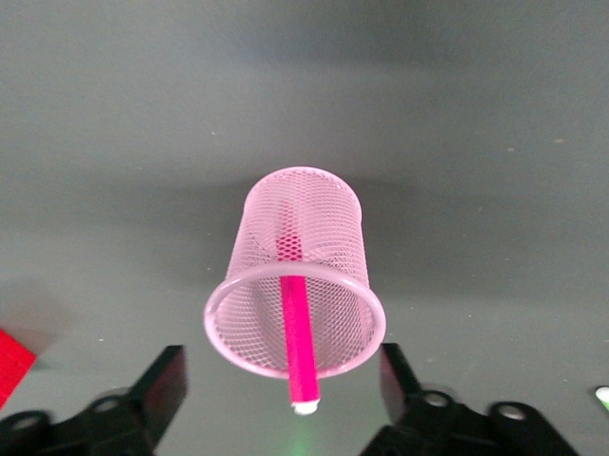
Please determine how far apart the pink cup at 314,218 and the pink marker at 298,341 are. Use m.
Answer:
0.066m
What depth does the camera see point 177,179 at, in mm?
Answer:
244mm
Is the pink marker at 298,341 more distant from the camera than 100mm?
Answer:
yes
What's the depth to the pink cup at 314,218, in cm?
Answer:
19.4cm
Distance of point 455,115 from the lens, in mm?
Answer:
213mm
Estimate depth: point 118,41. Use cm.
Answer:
19.3cm
